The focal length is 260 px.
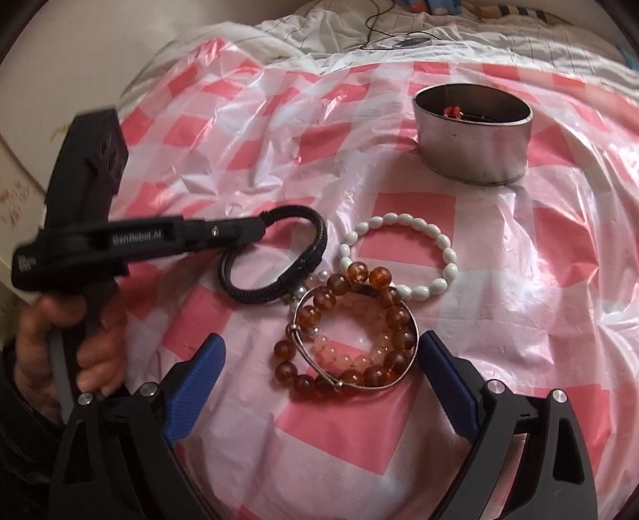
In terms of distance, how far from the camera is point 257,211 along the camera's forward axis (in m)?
0.221

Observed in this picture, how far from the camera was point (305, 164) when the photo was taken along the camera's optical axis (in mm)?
247

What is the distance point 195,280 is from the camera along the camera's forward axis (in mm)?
181

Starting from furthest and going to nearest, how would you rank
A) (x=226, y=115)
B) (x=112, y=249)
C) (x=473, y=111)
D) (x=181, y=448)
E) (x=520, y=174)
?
(x=226, y=115) → (x=473, y=111) → (x=520, y=174) → (x=181, y=448) → (x=112, y=249)

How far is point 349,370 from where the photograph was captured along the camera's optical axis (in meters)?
0.110

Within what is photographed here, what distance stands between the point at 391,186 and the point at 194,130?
0.269 metres

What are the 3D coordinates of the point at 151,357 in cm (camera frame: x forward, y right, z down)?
(16.1, -13.5, 7.7)

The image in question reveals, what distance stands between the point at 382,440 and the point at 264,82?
477mm

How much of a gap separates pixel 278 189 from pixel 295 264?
126 millimetres

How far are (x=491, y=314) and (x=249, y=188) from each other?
22.8cm

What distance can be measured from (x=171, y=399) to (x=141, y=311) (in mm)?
177

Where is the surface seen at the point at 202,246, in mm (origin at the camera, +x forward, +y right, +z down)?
(143, -71, -9)

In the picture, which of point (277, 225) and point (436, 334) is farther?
point (277, 225)

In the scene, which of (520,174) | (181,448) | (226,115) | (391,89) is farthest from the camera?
(226,115)

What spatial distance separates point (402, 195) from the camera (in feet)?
0.547

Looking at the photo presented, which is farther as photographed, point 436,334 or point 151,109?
point 151,109

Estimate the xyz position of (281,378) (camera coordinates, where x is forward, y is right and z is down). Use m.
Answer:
(0.116, -0.019, 0.058)

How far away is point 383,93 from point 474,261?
0.796 feet

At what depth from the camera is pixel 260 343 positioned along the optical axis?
0.134 metres

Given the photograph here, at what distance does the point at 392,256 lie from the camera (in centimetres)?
14.6

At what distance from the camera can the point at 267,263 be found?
6.72 inches

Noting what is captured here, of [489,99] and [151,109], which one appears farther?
[151,109]

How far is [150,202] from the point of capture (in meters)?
0.249
